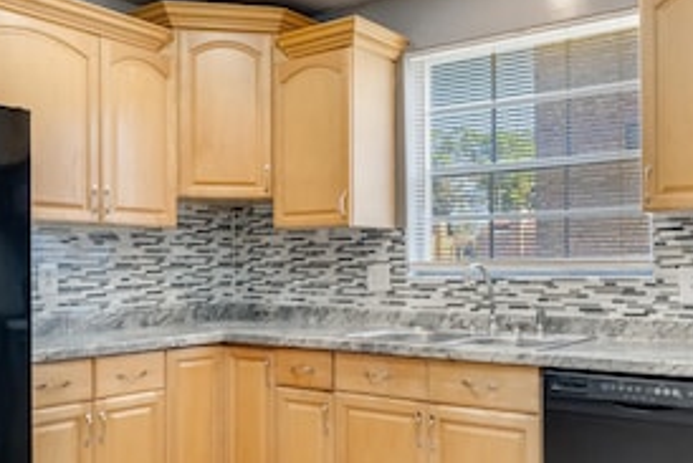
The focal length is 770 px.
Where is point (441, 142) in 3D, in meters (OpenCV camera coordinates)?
(0.44, -0.40, 3.47)

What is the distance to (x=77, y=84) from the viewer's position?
3.09 m

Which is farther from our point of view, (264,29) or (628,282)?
(264,29)

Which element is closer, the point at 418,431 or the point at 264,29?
the point at 418,431

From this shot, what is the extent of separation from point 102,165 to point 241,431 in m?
1.20

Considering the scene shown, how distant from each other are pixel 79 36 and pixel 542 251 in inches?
79.2

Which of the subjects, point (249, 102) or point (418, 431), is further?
point (249, 102)

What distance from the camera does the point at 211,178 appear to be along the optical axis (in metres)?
3.47

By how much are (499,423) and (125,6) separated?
259cm

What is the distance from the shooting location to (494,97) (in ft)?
10.8

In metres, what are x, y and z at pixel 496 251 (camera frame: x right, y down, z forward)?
(0.65, 0.09, 3.25)

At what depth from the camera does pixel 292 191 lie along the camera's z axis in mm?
3455

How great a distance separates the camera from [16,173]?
243cm

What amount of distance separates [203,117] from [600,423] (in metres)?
2.14

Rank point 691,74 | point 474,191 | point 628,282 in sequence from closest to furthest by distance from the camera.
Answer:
point 691,74
point 628,282
point 474,191

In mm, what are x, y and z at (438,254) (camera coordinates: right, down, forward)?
(423, 104, 3432)

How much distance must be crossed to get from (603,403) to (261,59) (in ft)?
7.09

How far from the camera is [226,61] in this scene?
350cm

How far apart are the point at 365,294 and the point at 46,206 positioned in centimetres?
140

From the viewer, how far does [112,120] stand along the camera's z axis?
3.21 meters

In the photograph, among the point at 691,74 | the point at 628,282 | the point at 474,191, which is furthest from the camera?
the point at 474,191

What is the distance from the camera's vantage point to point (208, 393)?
3.16 m

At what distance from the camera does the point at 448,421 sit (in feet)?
8.38
